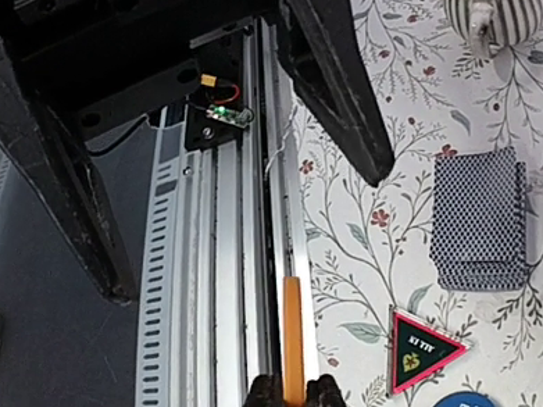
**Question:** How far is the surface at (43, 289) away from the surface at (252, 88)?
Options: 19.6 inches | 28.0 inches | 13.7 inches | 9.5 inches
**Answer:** 13.7 inches

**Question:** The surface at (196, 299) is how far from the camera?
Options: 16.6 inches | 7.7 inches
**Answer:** 16.6 inches

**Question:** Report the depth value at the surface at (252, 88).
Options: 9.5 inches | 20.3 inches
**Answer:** 20.3 inches

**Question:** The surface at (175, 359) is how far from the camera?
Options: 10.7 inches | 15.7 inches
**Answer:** 15.7 inches

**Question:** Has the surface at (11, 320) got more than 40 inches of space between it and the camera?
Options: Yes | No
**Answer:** No

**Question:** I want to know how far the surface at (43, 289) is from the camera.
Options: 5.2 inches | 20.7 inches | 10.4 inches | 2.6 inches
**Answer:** 20.7 inches

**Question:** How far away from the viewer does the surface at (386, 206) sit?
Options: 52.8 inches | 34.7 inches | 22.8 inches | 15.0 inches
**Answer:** 15.0 inches

